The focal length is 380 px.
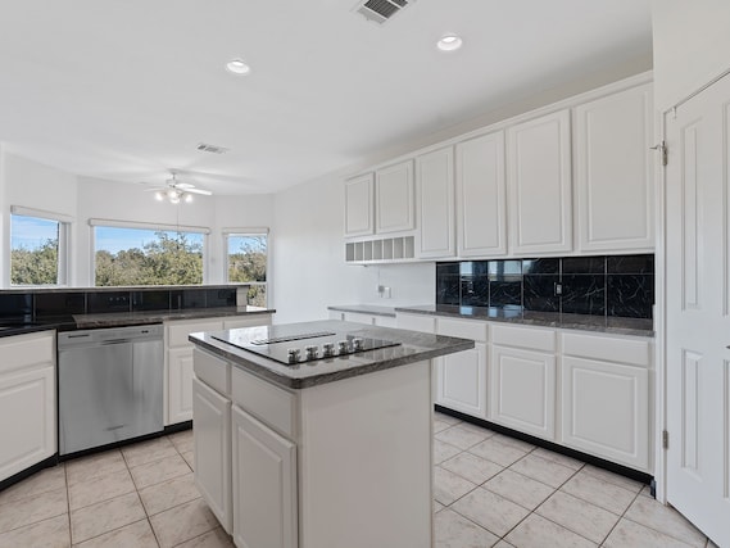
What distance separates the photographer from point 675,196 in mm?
1970

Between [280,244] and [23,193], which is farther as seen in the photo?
[280,244]

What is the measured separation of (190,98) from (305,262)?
120 inches

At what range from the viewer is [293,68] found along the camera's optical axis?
2.63 metres

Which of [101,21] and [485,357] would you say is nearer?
[101,21]

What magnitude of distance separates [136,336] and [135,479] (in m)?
0.95

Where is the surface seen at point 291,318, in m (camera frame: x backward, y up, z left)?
(-5.99, -0.70, 1.14)

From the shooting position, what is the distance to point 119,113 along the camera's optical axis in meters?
3.29

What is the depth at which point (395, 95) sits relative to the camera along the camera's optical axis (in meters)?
3.07

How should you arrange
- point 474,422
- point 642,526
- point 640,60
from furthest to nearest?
point 474,422 > point 640,60 > point 642,526

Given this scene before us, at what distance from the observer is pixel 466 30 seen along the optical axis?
88.1 inches

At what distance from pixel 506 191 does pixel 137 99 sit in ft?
9.83

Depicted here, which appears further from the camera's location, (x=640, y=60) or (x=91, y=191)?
(x=91, y=191)

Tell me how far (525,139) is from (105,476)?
143 inches

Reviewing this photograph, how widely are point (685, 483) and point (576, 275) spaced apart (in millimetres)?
1453

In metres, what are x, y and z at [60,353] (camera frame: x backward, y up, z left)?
(-2.49, -0.52, 1.99)

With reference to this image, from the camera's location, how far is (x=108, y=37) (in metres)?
2.25

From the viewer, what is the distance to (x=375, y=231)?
13.7ft

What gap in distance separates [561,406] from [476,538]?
1.11 metres

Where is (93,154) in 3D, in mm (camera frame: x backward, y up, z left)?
(-4320, 1354, 3090)

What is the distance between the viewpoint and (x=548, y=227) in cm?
276

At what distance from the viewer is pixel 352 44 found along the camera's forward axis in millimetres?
2368

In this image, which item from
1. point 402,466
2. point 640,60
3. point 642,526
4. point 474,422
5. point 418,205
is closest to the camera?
point 402,466
